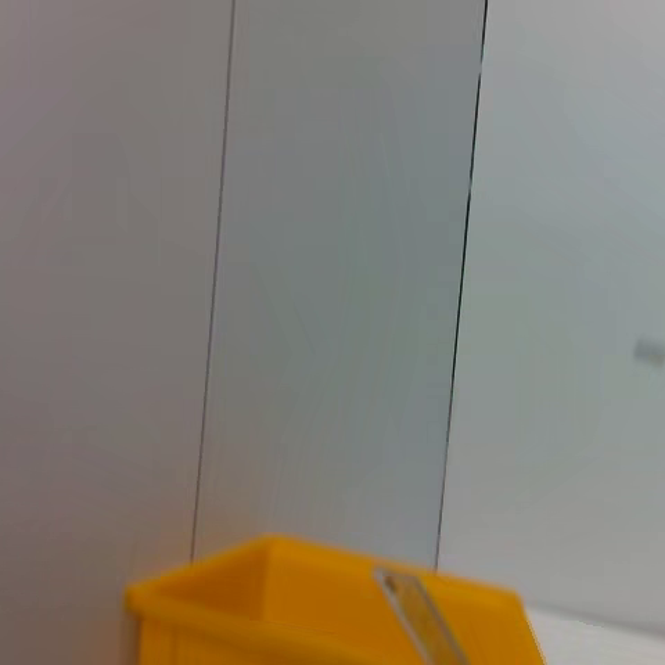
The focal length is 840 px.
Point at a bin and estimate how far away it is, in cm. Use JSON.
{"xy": [330, 610], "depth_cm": 56.0}
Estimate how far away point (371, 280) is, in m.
0.698
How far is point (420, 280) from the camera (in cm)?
78.6
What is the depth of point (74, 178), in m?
0.409
